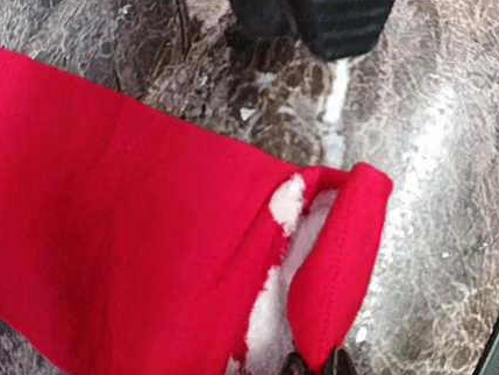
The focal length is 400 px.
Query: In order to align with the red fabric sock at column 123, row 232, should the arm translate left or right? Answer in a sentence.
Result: In this image, the red fabric sock at column 123, row 232 sits on the gripper's left.
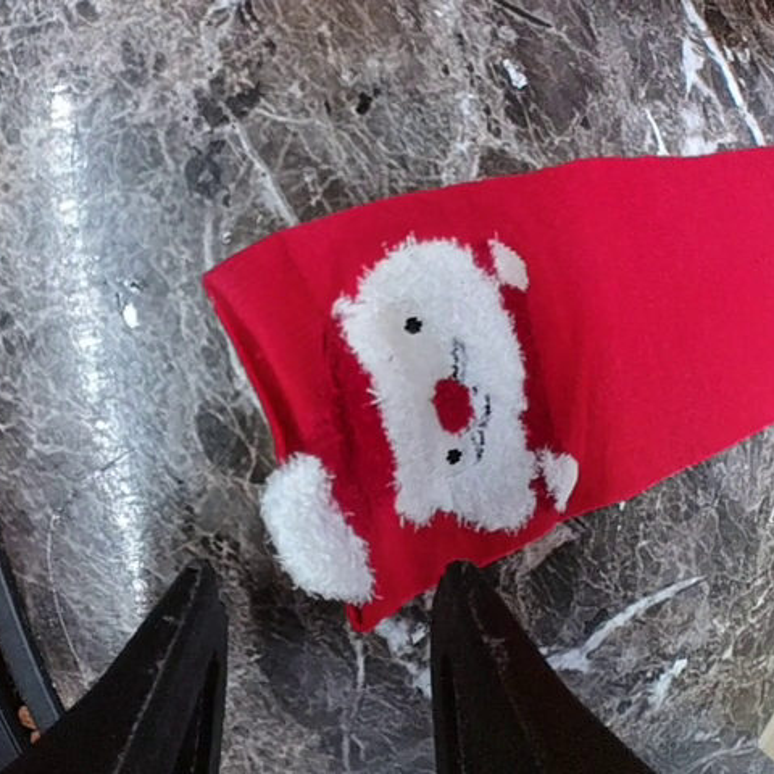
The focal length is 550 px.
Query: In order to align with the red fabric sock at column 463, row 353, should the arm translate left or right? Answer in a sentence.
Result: In this image, the red fabric sock at column 463, row 353 sits on the gripper's right.
